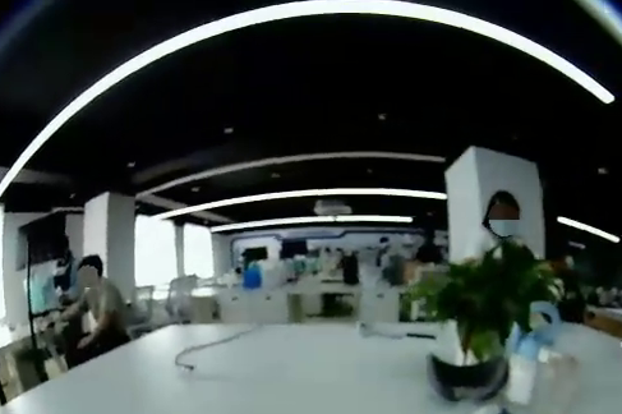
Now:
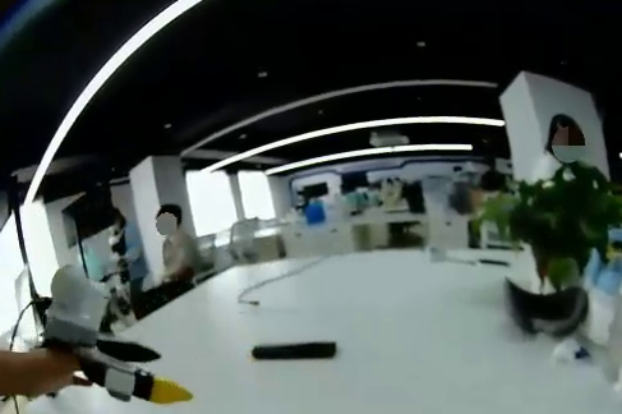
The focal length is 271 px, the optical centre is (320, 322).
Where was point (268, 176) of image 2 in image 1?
[213, 234]
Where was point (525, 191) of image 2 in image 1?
[455, 272]
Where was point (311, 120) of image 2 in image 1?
[263, 182]
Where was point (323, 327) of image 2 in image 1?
[257, 397]
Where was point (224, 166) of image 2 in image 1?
[173, 216]
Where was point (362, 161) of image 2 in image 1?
[304, 228]
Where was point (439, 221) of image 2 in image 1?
[372, 293]
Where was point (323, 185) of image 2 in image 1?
[263, 250]
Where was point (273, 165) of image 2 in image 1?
[220, 223]
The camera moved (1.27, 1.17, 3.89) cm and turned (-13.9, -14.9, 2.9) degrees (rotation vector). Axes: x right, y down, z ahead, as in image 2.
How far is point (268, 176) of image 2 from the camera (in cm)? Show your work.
Match in image 1: (213, 234)
Lens distortion: too large to triangulate
Depth ~ 457.3 cm
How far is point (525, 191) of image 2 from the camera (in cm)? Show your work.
Match in image 1: (455, 272)
Lens distortion: too large to triangulate
Depth ~ 37.8 cm
